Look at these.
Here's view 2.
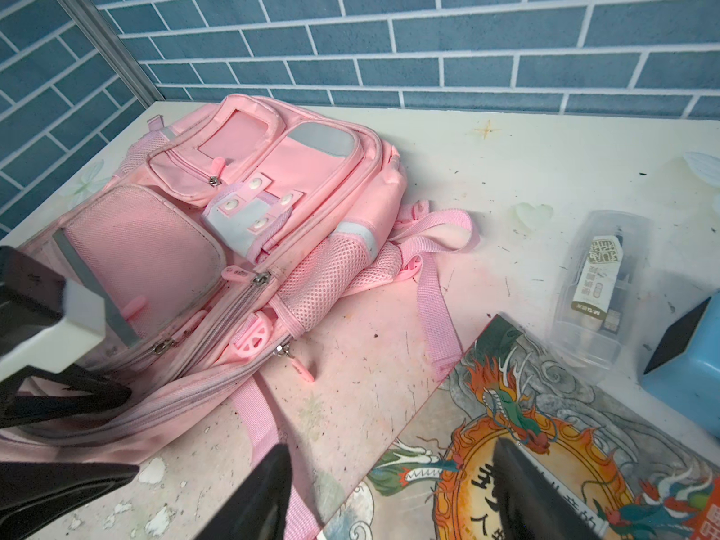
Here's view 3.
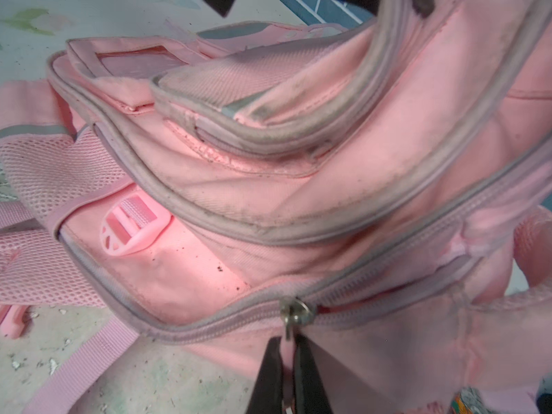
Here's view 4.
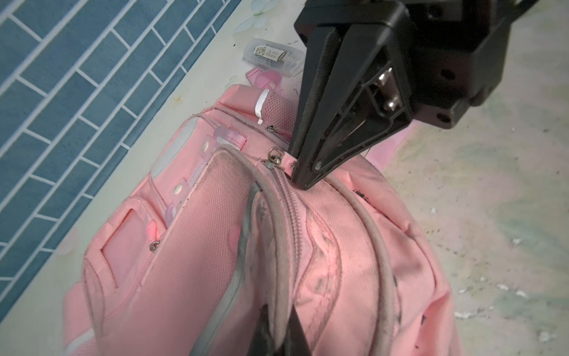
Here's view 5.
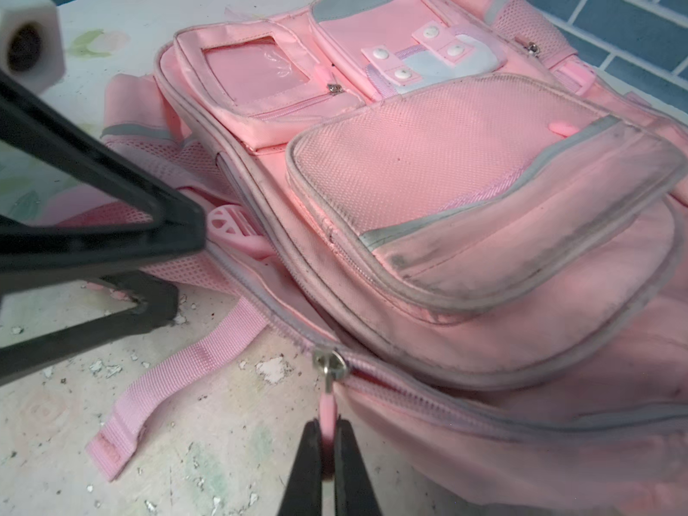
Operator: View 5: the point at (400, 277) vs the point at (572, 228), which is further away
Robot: the point at (572, 228)
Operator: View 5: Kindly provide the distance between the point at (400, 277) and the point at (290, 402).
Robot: 0.104 m
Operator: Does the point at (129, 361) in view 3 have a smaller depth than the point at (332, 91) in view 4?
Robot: no
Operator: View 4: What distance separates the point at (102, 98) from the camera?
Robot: 0.401 m
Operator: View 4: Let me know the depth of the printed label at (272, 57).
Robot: 0.395 m
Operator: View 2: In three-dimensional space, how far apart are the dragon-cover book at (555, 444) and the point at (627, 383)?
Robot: 0.066 m
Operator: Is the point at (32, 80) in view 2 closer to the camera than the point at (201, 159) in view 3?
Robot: no
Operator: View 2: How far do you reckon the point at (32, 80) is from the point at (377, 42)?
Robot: 0.582 m
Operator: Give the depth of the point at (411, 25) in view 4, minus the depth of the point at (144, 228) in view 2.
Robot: -0.221 m
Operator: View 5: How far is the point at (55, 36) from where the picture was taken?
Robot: 0.104 m
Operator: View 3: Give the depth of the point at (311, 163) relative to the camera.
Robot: 0.106 m
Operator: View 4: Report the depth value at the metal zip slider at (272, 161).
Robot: 0.134 m
